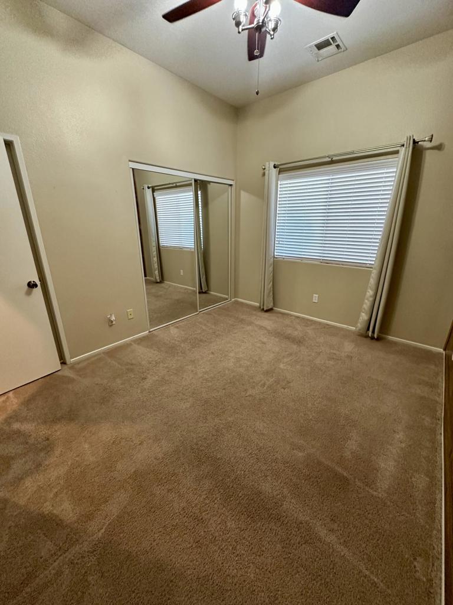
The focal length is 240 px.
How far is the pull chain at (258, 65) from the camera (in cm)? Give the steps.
Edge pixels: (257, 41), (257, 96)
Physical size ≈ 36.4 cm
Apparent size = 96 − 41 = 55 px
Depth = focal length × physical size / apparent size = 240 × 36.4 / 55 = 158.8 cm
